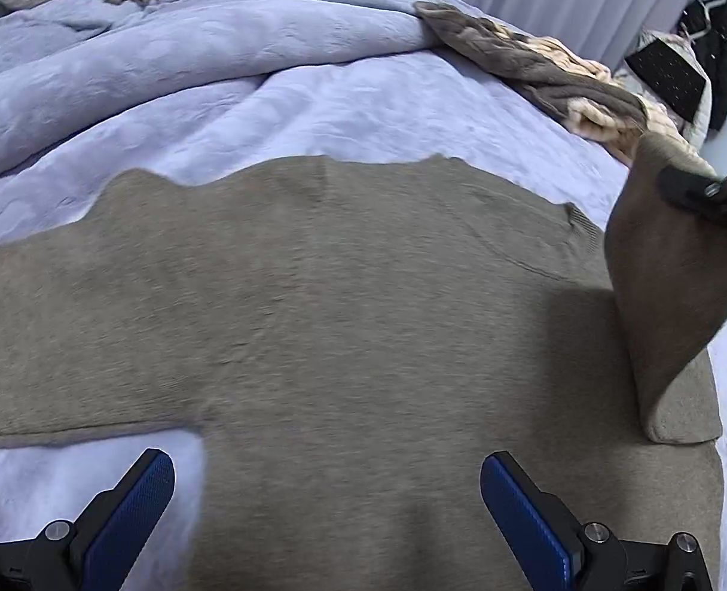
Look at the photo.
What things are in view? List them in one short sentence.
A grey-brown sweater, a lavender bed cover, some bunched dark and beige fabric, a pale curtain, and black gripper parts with blue pads are in view.
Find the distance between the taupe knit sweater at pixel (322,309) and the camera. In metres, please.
~0.172 meters
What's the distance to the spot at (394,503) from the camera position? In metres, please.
~0.138 meters
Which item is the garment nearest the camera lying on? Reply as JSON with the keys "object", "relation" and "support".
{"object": "grey-brown sweater", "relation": "on", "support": "lavender bed cover"}
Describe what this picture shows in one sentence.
A grey-brown long-sleeved top is spread out on a lavender bed, with one sleeve lifted at the right by a dark gripper and the blue-padded fingers of the camera's own gripper at the bottom.
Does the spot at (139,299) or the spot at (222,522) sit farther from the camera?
the spot at (139,299)
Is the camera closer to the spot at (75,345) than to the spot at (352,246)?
yes
